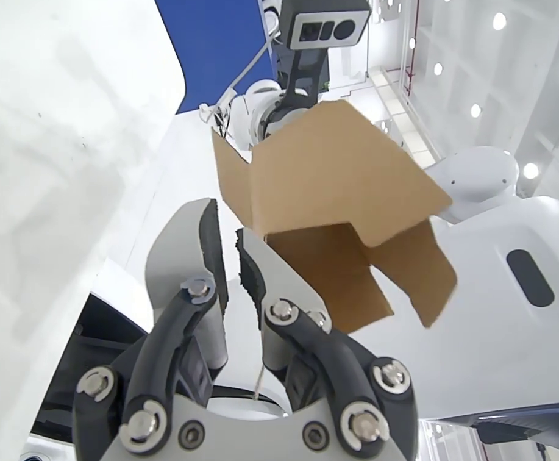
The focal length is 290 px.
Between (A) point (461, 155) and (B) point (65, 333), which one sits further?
(A) point (461, 155)

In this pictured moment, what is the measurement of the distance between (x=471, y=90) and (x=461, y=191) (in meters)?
6.923

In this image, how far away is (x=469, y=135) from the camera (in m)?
6.170

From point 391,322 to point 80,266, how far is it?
35.7 centimetres

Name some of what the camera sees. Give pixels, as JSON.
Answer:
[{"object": "carton", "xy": [336, 171]}]

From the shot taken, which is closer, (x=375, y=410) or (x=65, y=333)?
(x=375, y=410)

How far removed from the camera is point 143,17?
0.444 metres

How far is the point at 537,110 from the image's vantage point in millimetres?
4671

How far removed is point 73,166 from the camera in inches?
10.94

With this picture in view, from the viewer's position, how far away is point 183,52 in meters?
1.041

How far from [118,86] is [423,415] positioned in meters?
0.570

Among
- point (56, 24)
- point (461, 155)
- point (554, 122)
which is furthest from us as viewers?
point (554, 122)

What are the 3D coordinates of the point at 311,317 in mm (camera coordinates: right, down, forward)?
(10, 26, 87)

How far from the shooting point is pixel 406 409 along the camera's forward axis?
0.069m

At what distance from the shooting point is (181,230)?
108mm

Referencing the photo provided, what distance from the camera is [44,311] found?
22.7 centimetres

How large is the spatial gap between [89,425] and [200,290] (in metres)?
0.042

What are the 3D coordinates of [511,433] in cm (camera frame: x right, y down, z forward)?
(28.3, 24.6, 34.8)
